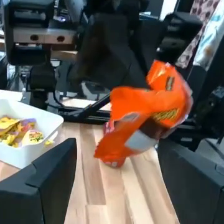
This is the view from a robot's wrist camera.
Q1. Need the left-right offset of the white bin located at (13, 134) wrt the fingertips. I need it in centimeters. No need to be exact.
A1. Left by 23 cm

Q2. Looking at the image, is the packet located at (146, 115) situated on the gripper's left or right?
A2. Right

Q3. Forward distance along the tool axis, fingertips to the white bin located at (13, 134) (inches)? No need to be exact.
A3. 14 in

